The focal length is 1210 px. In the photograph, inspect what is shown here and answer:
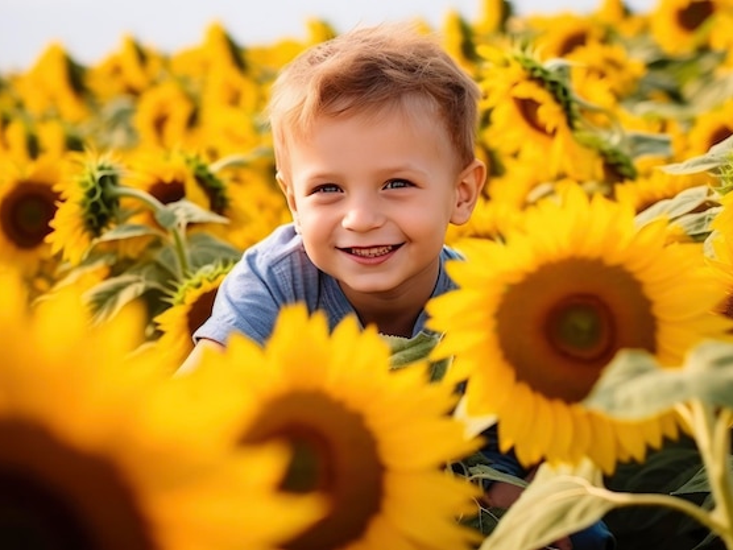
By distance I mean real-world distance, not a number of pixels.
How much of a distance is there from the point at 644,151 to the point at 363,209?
176cm

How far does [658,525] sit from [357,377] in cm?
105

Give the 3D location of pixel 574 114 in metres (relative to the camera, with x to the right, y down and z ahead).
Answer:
(0.55, -0.43, 3.22)

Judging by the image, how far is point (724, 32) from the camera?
16.2 ft

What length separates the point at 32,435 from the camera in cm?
86

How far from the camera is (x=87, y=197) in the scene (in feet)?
9.96

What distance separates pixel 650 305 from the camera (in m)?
1.39

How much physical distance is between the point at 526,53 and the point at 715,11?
260 centimetres

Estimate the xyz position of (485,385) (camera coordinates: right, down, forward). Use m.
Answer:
(0.13, 0.12, 1.35)

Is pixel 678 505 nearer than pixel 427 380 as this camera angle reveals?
Yes

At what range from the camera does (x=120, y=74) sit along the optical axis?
305 inches

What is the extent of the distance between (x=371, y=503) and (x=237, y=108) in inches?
202

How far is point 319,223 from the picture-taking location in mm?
2030

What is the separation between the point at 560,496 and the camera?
128 cm

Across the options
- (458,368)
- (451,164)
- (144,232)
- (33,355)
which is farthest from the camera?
(144,232)

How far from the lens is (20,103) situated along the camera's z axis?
7.40m

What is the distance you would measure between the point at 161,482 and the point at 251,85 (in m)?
5.73

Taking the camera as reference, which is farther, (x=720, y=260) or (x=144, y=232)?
(x=144, y=232)

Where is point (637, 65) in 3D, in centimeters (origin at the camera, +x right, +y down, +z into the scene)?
(116, -90, 518)

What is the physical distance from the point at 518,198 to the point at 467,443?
2.36 metres

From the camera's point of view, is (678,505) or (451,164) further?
(451,164)

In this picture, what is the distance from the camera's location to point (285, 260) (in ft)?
7.64

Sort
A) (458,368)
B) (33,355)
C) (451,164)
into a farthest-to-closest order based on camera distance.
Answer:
(451,164) → (458,368) → (33,355)
